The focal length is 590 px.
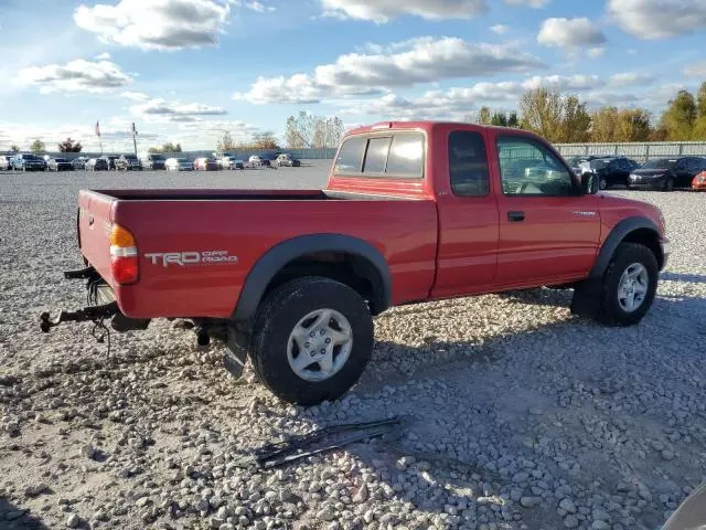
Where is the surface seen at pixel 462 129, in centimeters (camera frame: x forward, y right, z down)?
(512, 96, -118)

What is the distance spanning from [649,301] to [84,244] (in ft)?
18.3

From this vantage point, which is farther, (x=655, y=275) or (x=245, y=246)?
(x=655, y=275)

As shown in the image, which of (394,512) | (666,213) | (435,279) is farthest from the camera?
(666,213)

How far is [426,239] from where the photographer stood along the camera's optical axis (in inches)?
183

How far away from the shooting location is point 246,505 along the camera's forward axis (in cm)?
307

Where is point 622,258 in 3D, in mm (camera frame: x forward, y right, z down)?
(6082, 2796, -63)

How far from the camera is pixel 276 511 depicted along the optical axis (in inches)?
120

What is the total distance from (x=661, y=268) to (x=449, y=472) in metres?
4.37

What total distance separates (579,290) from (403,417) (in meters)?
3.09

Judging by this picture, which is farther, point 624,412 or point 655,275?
point 655,275

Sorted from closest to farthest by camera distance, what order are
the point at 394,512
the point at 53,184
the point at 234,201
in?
the point at 394,512, the point at 234,201, the point at 53,184

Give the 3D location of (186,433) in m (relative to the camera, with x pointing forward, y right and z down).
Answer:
(3.83, -1.08, 1.10)

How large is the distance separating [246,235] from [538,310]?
4.10 metres

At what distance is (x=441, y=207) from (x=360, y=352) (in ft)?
4.48

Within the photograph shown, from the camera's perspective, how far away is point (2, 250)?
10.4m

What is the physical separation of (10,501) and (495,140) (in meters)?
4.46

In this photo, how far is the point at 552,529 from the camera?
2.95 m

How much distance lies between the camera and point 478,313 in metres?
6.56

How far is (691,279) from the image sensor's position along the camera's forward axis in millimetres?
8211

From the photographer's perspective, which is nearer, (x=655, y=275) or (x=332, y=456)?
(x=332, y=456)

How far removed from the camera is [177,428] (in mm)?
3889

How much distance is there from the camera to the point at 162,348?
5336 millimetres
